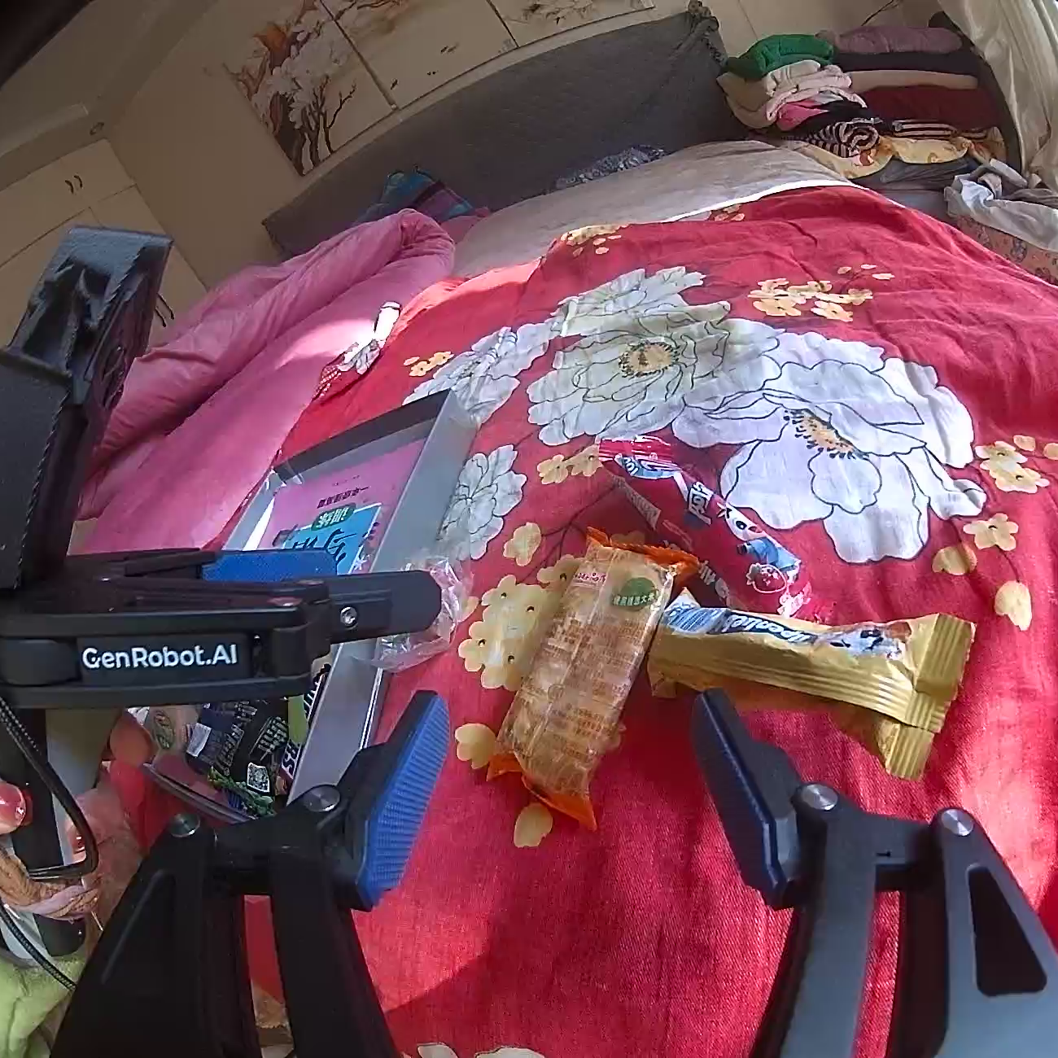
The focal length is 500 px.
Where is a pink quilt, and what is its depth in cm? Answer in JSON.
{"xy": [253, 325], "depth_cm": 66.4}
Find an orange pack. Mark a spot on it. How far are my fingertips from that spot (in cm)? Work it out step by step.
Where the fingertips would meet: at (578, 707), depth ≈ 12.9 cm
Orange pack: at (588, 666), depth ≈ 16.6 cm
Ahead = object depth - fingertip depth = 16.6 - 12.9 = 3.7 cm
Right of the fingertips ≈ 0.4 cm
Down from the fingertips ≈ -0.4 cm
Distance = √(ahead² + right² + down²) = √(3.7² + 0.4² + (-0.4)²) = 3.7 cm
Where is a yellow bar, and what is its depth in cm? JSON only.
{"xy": [815, 660], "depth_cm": 10.8}
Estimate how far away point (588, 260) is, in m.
0.501
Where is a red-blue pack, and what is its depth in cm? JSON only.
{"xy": [709, 521], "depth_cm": 17.2}
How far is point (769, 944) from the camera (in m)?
0.099
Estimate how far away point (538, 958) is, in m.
0.122
